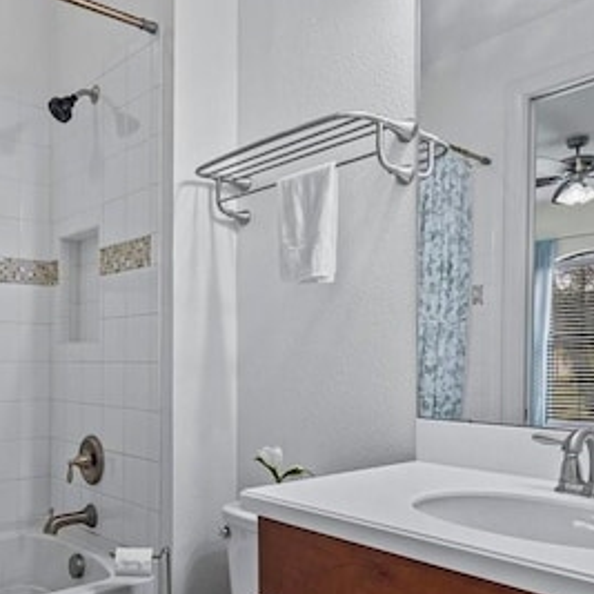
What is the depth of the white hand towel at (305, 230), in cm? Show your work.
Opposite edges: (309, 169), (308, 283)
Actual size: about 28.0 cm
Size in the image = sqrt((309 - 308)^2 + (283 - 169)^2) = 114 px
Focal length: about 640 px
Distance = focal length * actual size / size in the image = 640 * 28.0 / 114 = 157.2 cm
